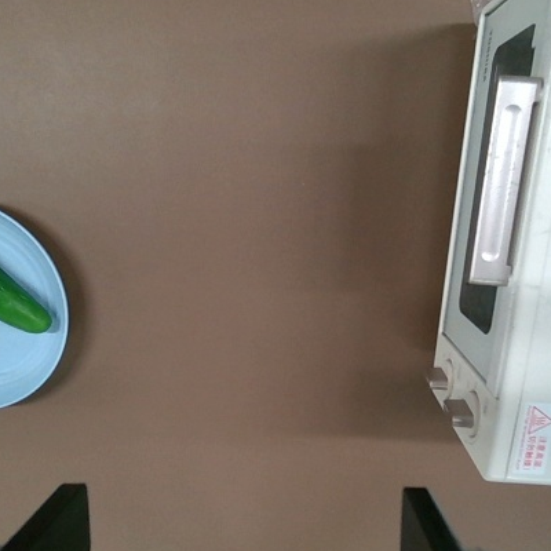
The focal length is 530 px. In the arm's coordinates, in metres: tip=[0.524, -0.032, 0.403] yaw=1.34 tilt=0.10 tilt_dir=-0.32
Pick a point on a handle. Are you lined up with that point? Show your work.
Handle: at (503, 181)
Where the gripper would land: (283, 267)
Offset right in the picture ≈ 0.147 m
Offset up in the picture ≈ 0.085 m
Picture right, in the arm's axes = (cos(yaw), sin(yaw)) = (cos(1.34), sin(1.34)) = (0.229, 0.973)
Picture up, in the arm's axes = (-sin(yaw), cos(yaw)) = (-0.973, 0.229)
Move = offset right × picture right + offset up × picture up = 0.147 × (0.229, 0.973) + 0.085 × (-0.973, 0.229) = (-0.049, 0.162) m
Goal = tip + move = (0.524, -0.032) + (-0.049, 0.162) = (0.475, 0.130) m
Distance to move = √((-0.049)² + 0.162²) = 0.169 m
Lined up (within 0.02 m)? 0.169 ≥ 0.02, so no
